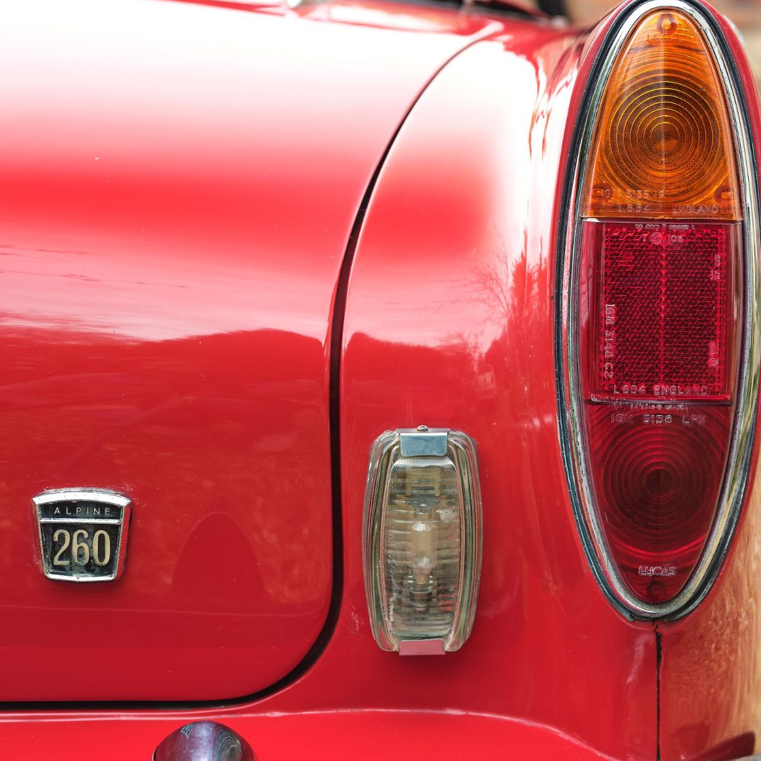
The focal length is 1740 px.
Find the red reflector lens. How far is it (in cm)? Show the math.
Pixel: (659, 388)
Edge pixels: (655, 603), (659, 225)
Span in the image = sqrt((659 - 655)^2 + (603 - 225)^2) = 378 px
Actual span: about 17.2 cm
Distance = focal length * actual span / span in the image = 1740 * 17.2 / 378 = 79.2 cm
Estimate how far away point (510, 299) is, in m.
0.784
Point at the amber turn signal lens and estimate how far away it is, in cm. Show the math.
Pixel: (664, 129)
Edge pixels: (661, 216), (666, 11)
Span in the image = sqrt((666 - 661)^2 + (216 - 11)^2) = 205 px
Actual span: about 9.5 cm
Distance = focal length * actual span / span in the image = 1740 * 9.5 / 205 = 80.6 cm
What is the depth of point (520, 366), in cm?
77.8
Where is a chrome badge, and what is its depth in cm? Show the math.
Pixel: (82, 533)
Edge pixels: (76, 488), (88, 582)
Span in the image = sqrt((88 - 76)^2 + (582 - 488)^2) = 95 px
Actual span: about 4.2 cm
Distance = focal length * actual span / span in the image = 1740 * 4.2 / 95 = 76.9 cm
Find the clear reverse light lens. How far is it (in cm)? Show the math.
Pixel: (421, 539)
Edge pixels: (421, 653), (424, 427)
Span in the image = sqrt((424 - 421)^2 + (653 - 427)^2) = 226 px
Actual span: about 10.0 cm
Distance = focal length * actual span / span in the image = 1740 * 10.0 / 226 = 77.0 cm
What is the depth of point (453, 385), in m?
0.776
